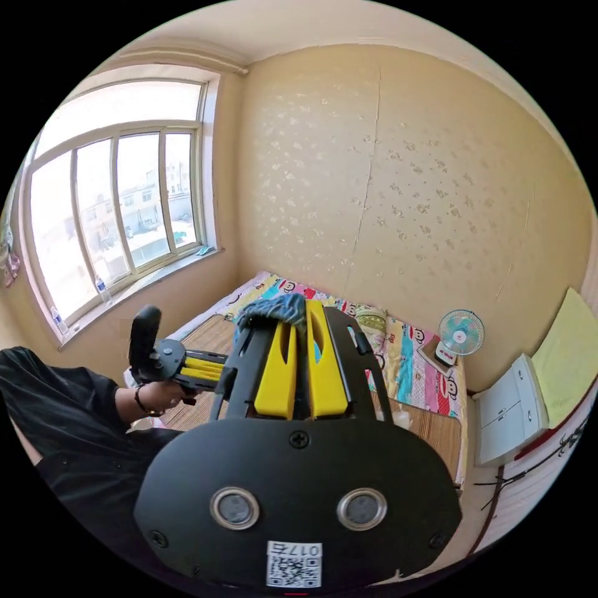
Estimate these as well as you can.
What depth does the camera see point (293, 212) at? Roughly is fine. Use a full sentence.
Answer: In this image, the depth of point (293, 212) is roughly 61 inches.
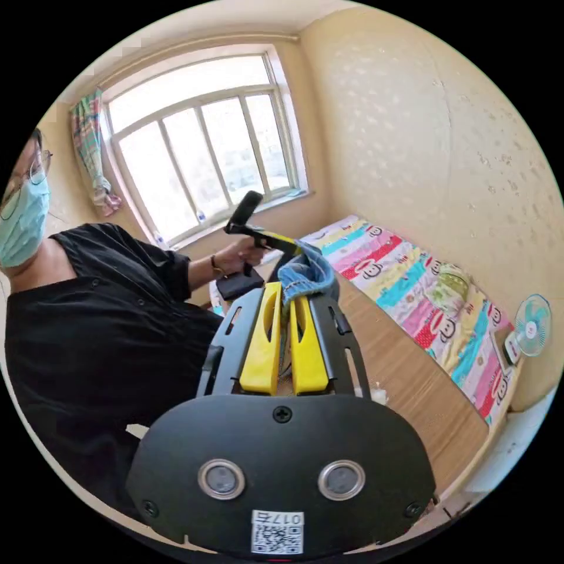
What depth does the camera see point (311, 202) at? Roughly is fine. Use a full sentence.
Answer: In this image, the depth of point (311, 202) is roughly 75 inches.
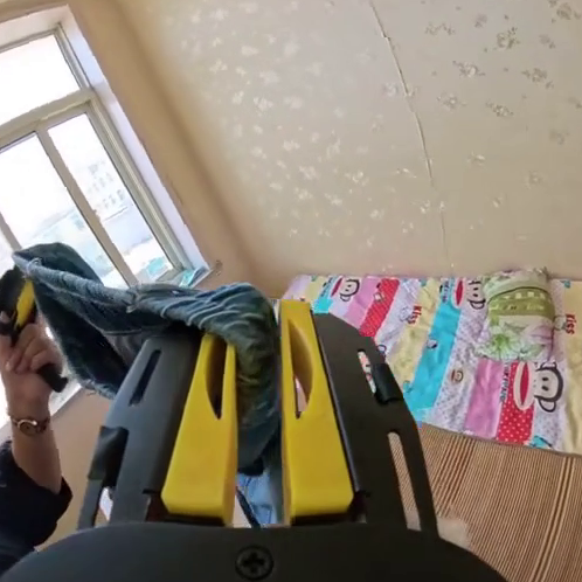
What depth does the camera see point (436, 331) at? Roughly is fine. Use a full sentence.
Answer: In this image, the depth of point (436, 331) is roughly 53 inches.
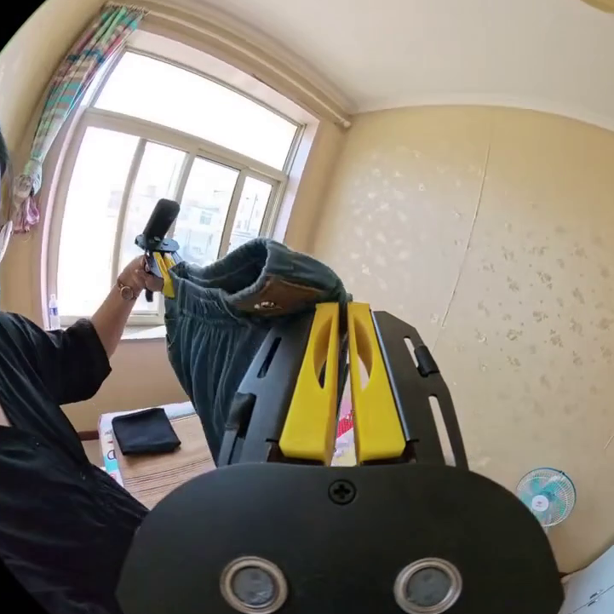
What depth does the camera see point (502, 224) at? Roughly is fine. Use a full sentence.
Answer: In this image, the depth of point (502, 224) is roughly 43 inches.
